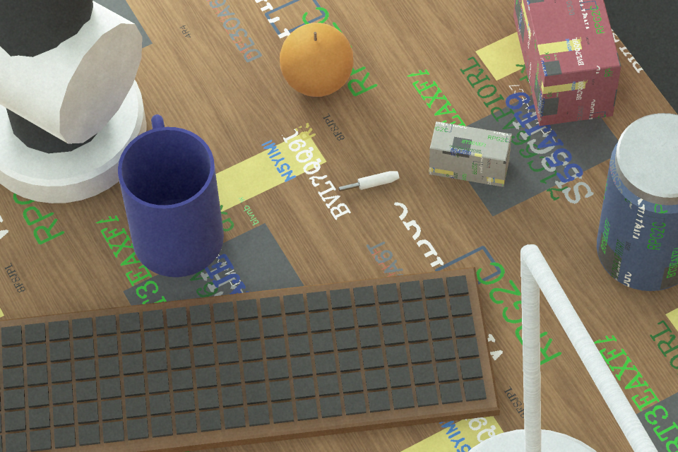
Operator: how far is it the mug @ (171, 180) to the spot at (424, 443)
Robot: 1.0 feet
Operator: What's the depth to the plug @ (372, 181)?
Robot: 5.8 feet
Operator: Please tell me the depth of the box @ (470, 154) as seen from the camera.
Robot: 5.7 feet
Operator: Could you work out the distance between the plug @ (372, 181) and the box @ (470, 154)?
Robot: 0.3 feet
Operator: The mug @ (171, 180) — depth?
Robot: 5.7 feet
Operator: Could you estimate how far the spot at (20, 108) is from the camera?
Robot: 5.4 feet
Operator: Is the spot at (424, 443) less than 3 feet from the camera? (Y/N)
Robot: N
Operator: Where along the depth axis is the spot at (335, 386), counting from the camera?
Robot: 5.4 feet
